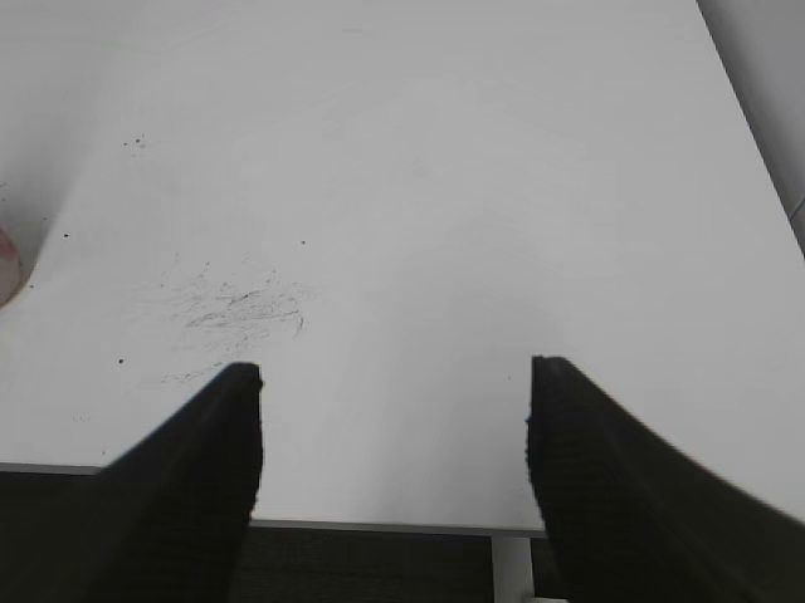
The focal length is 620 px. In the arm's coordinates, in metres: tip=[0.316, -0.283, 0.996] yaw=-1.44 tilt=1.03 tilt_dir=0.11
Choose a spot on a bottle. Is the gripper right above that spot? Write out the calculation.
Bottle: at (6, 266)
Where the gripper would land: (377, 592)
Gap right in the image ≈ -0.238 m
Gap up in the image ≈ 0.191 m
Image right, in the arm's axes = (cos(yaw), sin(yaw)) = (cos(-1.44), sin(-1.44)) = (0.130, -0.991)
Image up, in the arm's axes = (-sin(yaw), cos(yaw)) = (0.991, 0.130)
Move = gap right * image right + gap up * image up = -0.238 * (0.130, -0.991) + 0.191 * (0.991, 0.130) = (0.158, 0.261) m
Target = tip + move = (0.316, -0.283) + (0.158, 0.261) = (0.474, -0.022) m
Length of the move = sqrt(0.158^2 + 0.261^2) = 0.305 m
Lined up (within 0.02 m)? 0.305 >= 0.02, so no
